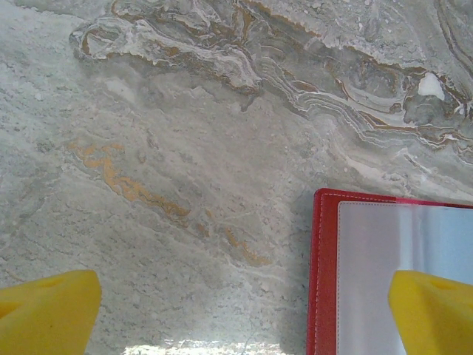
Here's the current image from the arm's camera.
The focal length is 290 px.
- The gripper needs to line up with the red card holder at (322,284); what side-to-side move does that take (centimeters)?
- Right: 4.3 centimeters.
- How far must the end effector move forward until its tips are level with the red card holder (centimeters)?
- 4.8 centimeters.
